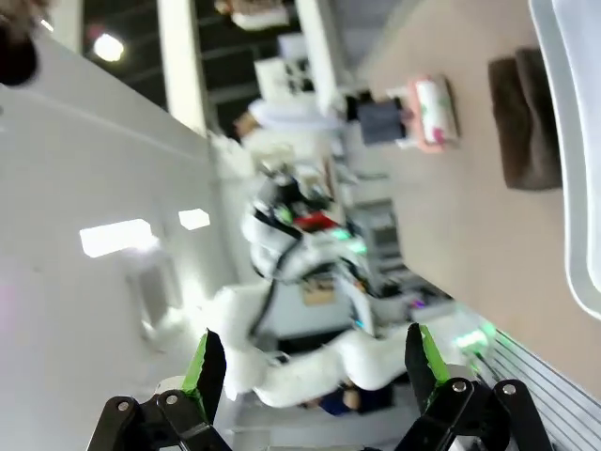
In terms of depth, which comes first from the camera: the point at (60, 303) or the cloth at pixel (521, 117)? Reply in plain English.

For the point at (60, 303) versus the cloth at pixel (521, 117), closer to the camera is the cloth at pixel (521, 117).

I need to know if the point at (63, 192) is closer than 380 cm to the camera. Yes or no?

Yes

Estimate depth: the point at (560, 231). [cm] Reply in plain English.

The camera sees the point at (560, 231) at a depth of 33.0 cm.

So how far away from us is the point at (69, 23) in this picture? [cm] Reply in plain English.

The camera is separated from the point at (69, 23) by 414.5 cm.

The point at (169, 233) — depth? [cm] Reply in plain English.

The point at (169, 233) lies at roughly 364.9 cm from the camera.

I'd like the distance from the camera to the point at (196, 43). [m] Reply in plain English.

Relative to the camera, the point at (196, 43) sits at a depth of 5.657 m.

